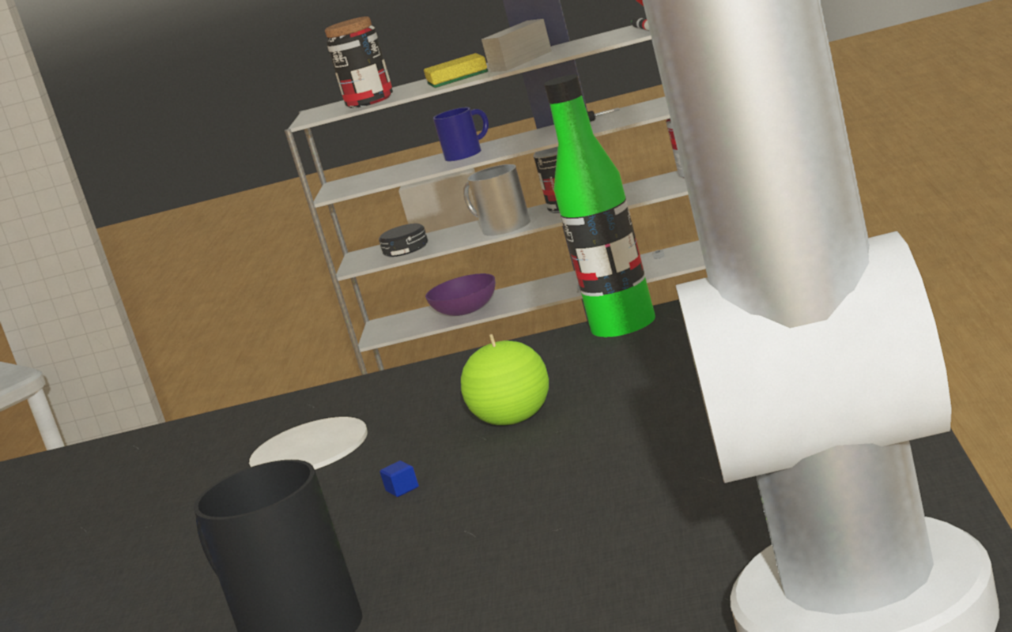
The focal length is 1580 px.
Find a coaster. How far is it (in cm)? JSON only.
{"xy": [314, 442], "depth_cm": 135.4}
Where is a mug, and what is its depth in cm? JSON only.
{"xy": [277, 551], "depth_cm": 98.1}
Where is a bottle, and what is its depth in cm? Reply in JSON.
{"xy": [596, 220], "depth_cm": 138.4}
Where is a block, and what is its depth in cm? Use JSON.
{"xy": [398, 479], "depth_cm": 120.6}
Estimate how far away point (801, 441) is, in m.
0.78
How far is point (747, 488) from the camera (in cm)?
106.9
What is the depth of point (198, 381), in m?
3.86
